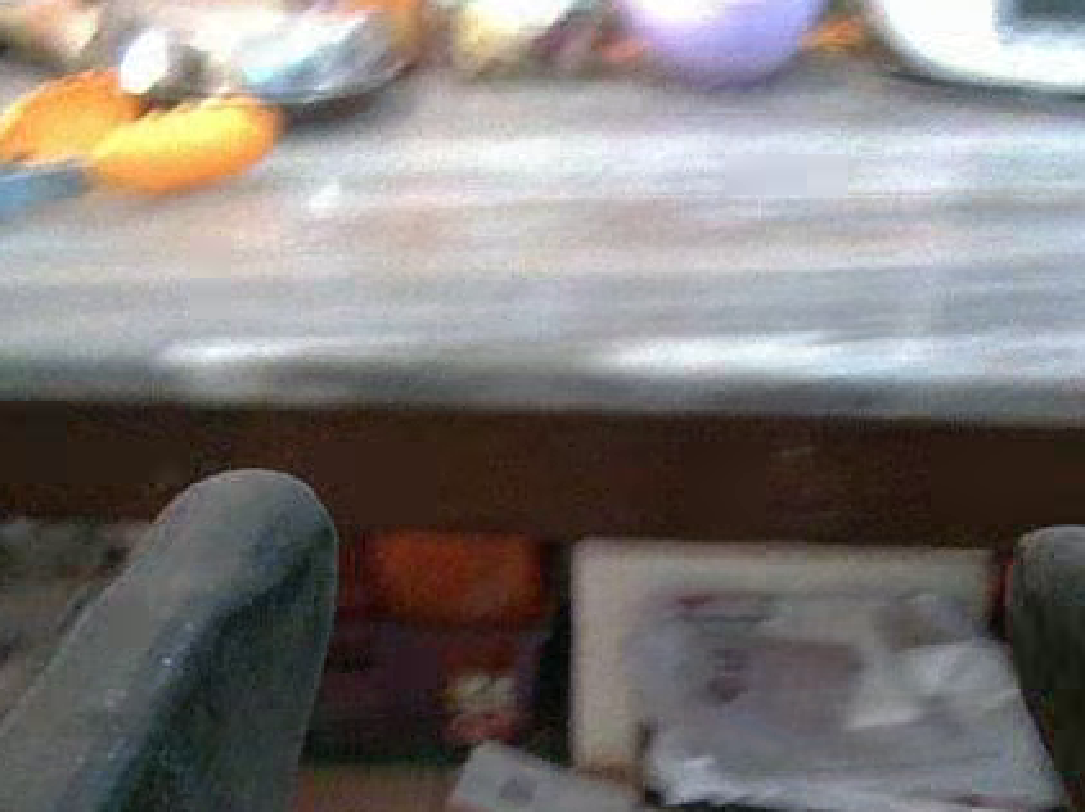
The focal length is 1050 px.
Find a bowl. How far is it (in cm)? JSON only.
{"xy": [718, 6], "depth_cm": 62.1}
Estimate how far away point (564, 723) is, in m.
1.09
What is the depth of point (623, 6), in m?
0.65
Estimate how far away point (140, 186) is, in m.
0.45
